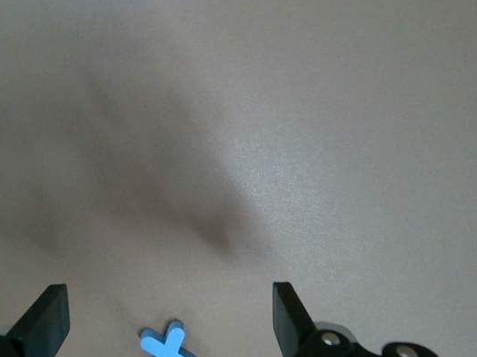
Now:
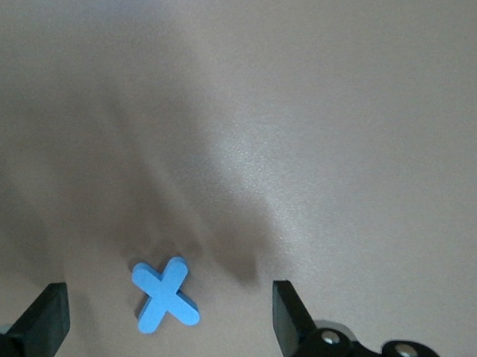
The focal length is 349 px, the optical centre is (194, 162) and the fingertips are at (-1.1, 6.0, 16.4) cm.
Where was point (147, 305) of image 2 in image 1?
out of view
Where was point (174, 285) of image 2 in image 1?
[176, 346]
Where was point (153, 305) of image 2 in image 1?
out of view
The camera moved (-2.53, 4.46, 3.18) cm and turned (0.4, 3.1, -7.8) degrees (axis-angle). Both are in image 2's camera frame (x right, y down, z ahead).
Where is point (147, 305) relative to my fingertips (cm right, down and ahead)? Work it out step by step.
Same point in image 1: out of view, so can't triangulate
Estimated depth: about 16.0 cm
Right of the camera = (x - centre x) * depth / focal length = (147 - 194) * 16.0 / 349 = -2.2 cm
Down from the camera = (y - centre y) * depth / focal length = (305 - 162) * 16.0 / 349 = 6.6 cm
Offset = (right, down, depth) - fingertips = (-2.2, 6.6, 16.0) - (-1.1, 6.0, 16.4) = (-1.1, 0.6, -0.4) cm
If I closed now, would that point be between the fingertips? yes
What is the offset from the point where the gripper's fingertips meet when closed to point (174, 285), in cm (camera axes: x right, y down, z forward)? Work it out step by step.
Same point in image 1: (176, 346)
Lens distortion: small
Corrected for the turn = (176, 346) rotated by (-0.4, -3.1, 7.8) degrees = (132, 345)
Parallax in y = 345 - 285 = 60 px
Pixels from centre = 345 - 162 = 183 px
Depth = (focal length * move down - pixels from centre * move ahead) / parallax = (349 * 4.46 - 183 * 3.18) / 60 = (1556.54 - 581.94) / 60 = 974.6 / 60 = 16.2 cm
Right of the camera = (x - centre x) * depth / focal length = (174 - 194) * 16.2 / 349 = -0.9 cm
Down from the camera = (y - centre y) * depth / focal length = (285 - 162) * 16.2 / 349 = 5.7 cm
Offset = (right, down, depth) - fingertips = (-0.9, 5.7, 16.2) - (-1.1, 6.0, 16.4) = (0.2, -0.3, -0.2) cm
If I closed now, would that point be between the fingertips? yes
